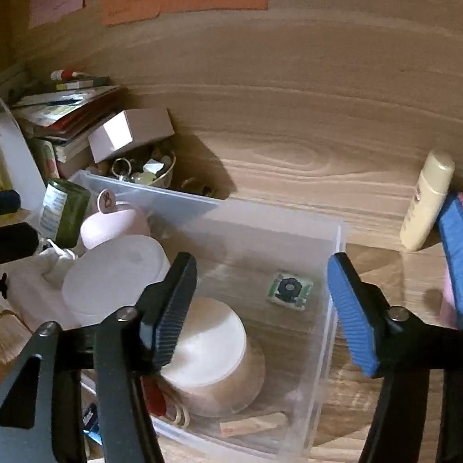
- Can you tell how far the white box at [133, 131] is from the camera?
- 253 millimeters.
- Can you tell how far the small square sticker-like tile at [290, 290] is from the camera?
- 219 millimeters.
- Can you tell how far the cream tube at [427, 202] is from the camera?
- 220 millimeters.
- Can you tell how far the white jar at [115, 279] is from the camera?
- 125 millimeters.
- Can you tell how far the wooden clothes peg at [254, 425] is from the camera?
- 120 millimeters.
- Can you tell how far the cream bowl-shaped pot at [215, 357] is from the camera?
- 120 millimeters.
